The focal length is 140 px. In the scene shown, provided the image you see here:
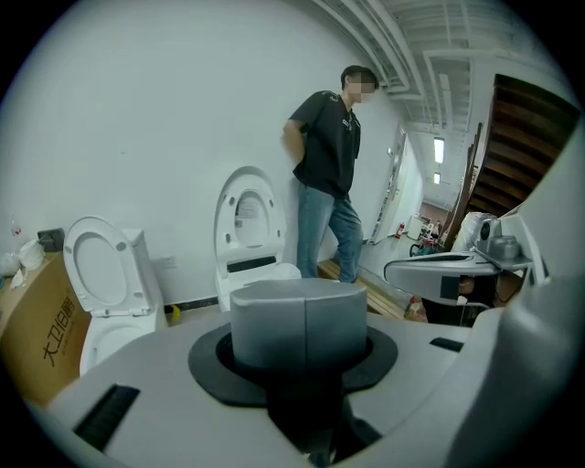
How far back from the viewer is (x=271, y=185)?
781 millimetres

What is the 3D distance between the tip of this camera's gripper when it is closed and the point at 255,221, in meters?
0.721

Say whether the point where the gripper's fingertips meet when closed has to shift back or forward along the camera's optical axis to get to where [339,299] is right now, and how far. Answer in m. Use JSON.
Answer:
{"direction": "back", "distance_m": 0.051}

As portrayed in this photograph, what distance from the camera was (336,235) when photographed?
108.7cm

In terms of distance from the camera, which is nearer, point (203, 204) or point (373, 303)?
point (203, 204)

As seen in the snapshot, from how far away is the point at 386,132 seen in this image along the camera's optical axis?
139.7cm

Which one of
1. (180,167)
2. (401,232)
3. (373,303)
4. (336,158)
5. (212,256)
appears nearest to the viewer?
(180,167)

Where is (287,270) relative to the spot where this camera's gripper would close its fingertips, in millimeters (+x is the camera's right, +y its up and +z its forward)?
(-17, -26, 202)

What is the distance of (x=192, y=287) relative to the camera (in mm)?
797

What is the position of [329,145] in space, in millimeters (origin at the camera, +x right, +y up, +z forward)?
(222, 524, 705)

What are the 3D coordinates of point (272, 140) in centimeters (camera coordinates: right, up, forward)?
(-11.4, 58.6, 74.4)

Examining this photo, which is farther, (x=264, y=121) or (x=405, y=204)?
(x=405, y=204)

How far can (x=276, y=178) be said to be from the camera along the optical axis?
866 mm

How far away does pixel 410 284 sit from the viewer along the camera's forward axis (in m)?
0.100

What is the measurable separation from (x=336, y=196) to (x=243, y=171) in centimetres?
55.7

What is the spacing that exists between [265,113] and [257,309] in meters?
0.967

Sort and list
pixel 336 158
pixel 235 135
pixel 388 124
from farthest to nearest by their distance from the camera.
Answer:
pixel 388 124, pixel 336 158, pixel 235 135

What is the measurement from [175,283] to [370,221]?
236.6 centimetres

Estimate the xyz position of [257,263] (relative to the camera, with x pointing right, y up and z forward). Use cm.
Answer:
(-19.2, -15.9, 75.6)

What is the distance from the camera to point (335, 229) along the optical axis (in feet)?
3.497

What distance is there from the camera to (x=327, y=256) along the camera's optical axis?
1.594 metres

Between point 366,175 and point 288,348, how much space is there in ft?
6.019

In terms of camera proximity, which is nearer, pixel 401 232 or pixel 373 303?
pixel 373 303

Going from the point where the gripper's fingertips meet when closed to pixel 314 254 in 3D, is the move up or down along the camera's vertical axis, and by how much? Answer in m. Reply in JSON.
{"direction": "down", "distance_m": 0.071}

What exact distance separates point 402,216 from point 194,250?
13.933 ft

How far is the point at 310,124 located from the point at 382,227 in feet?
7.084

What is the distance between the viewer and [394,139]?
1.573m
